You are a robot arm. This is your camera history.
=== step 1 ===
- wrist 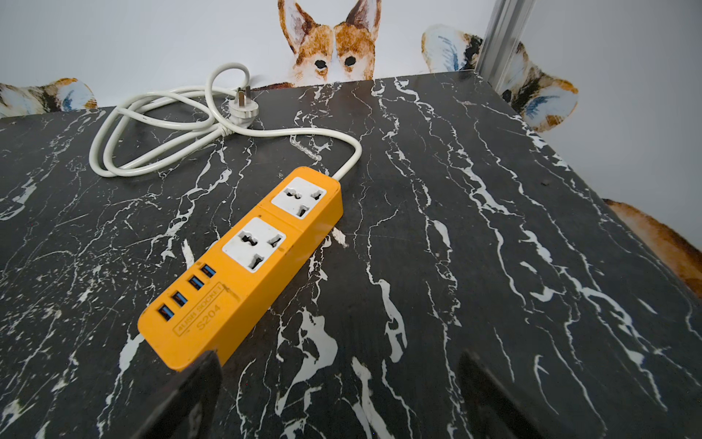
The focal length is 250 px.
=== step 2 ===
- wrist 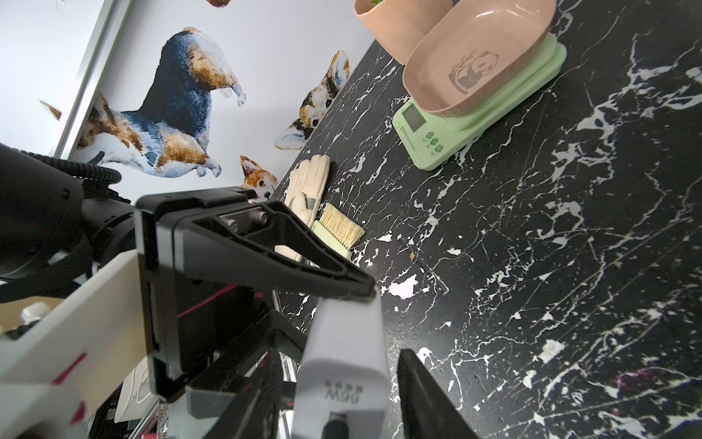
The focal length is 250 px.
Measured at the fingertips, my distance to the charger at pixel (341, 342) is 0.023 m.
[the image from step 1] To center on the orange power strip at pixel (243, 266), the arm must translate left.
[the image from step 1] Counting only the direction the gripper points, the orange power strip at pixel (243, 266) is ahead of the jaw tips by 0.070 m.
